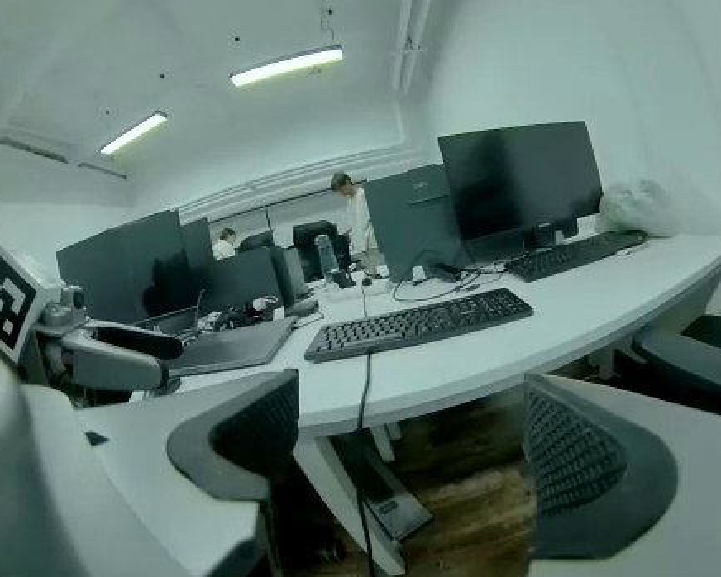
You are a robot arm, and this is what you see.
est. distance the surface at 187,367 to the surface at 321,344 (mm): 359
the surface at 200,139 range from camera (mm): 3014
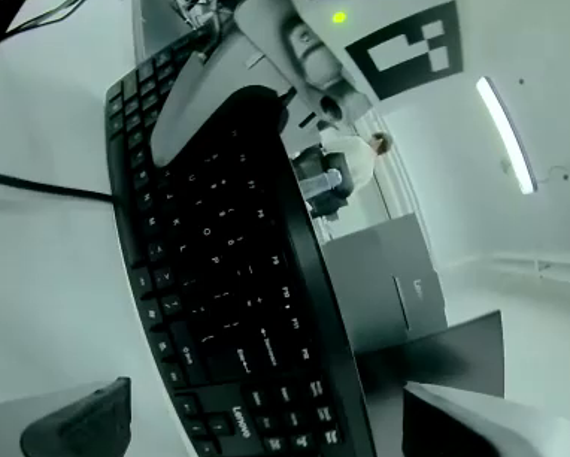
est. distance the surface at 449,288 to the surface at 400,138 (mm): 2115
the surface at 449,288 range from camera (mm): 2619
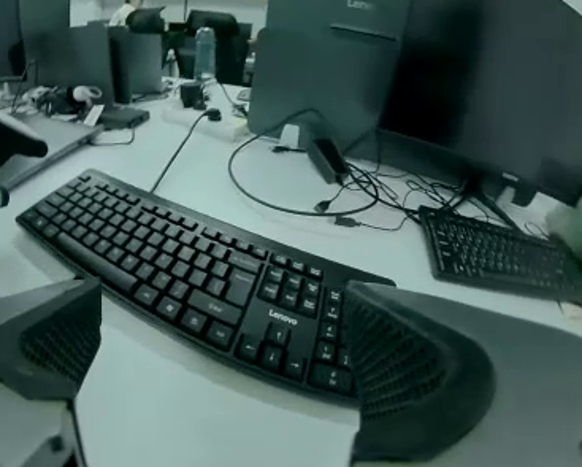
est. distance the surface at 316,116 to the surface at 124,127 (mm): 452
the surface at 325,127 range from camera (mm): 501
